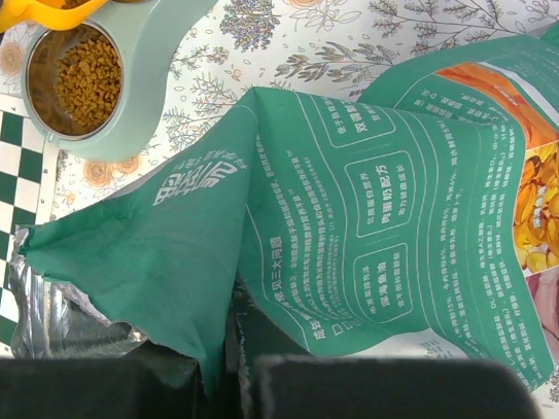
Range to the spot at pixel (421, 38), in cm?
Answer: 40.2
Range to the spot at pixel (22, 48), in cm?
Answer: 50.2
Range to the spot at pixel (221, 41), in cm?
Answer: 44.4
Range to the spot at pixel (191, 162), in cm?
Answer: 13.5
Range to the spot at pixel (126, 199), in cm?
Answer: 13.0
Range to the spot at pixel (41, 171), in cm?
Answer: 50.5
